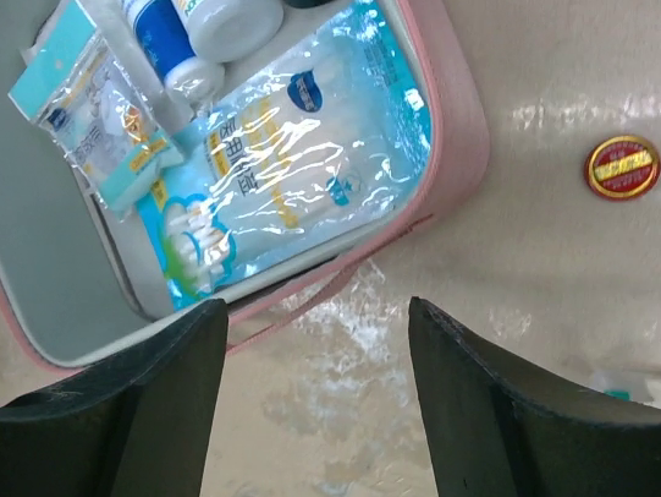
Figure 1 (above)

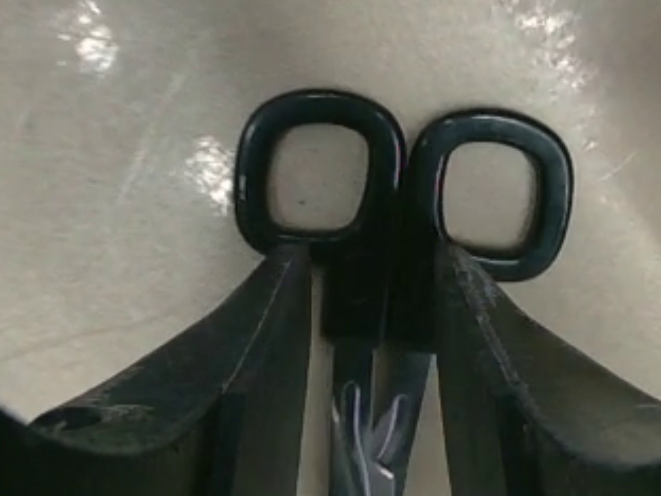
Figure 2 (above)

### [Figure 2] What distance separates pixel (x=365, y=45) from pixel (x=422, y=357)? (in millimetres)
roughly 60 millimeters

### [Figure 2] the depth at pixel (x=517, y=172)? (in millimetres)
roughly 155 millimeters

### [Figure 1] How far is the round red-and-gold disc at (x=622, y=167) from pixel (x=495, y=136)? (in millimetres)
roughly 51 millimeters

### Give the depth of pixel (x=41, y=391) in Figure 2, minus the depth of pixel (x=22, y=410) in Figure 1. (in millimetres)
108 millimeters

